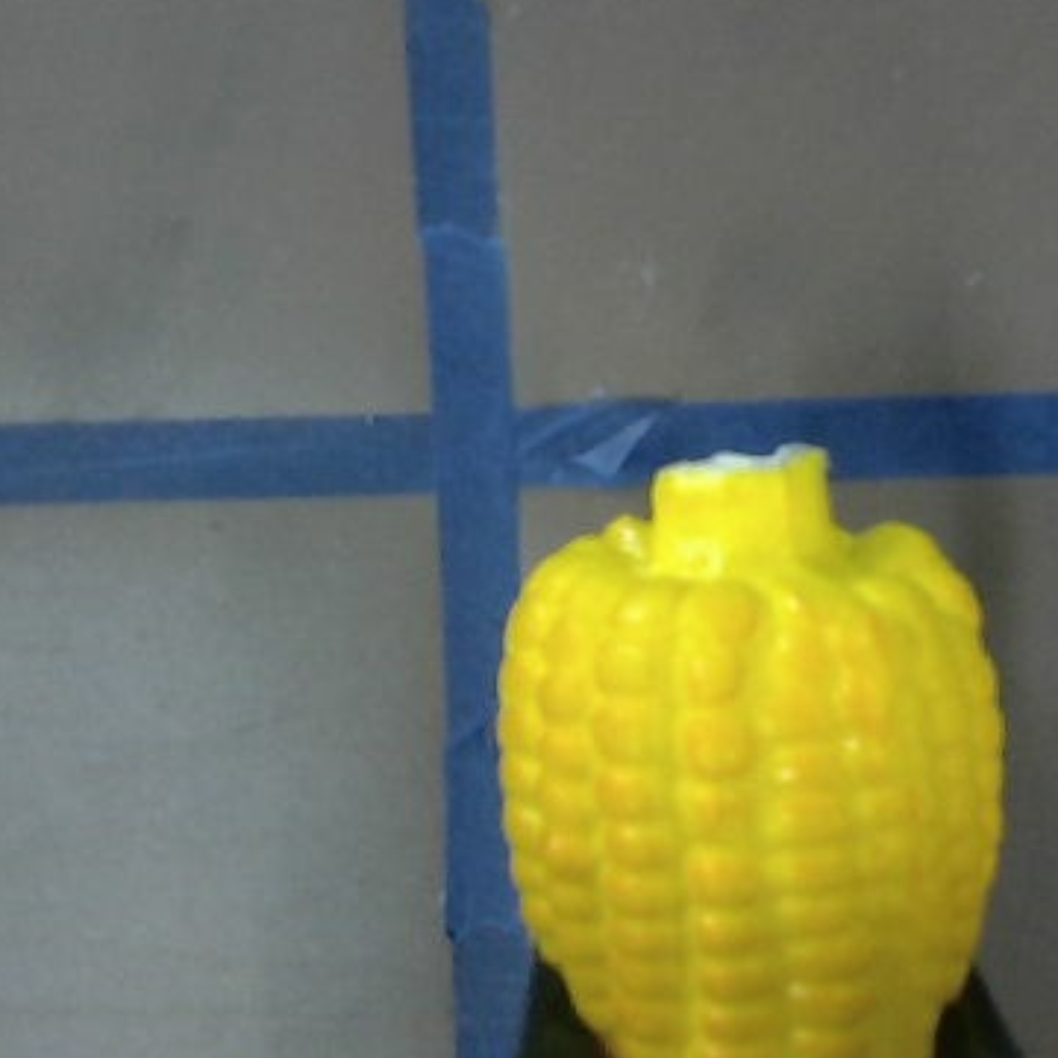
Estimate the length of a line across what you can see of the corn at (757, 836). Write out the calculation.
Real size ≈ 4.6 cm
Opposite edges: (509, 836), (997, 836)
Size in pixels = 997 - 509 = 488 px
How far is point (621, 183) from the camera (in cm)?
16.3
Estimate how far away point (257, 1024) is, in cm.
17.9
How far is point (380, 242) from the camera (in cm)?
16.5
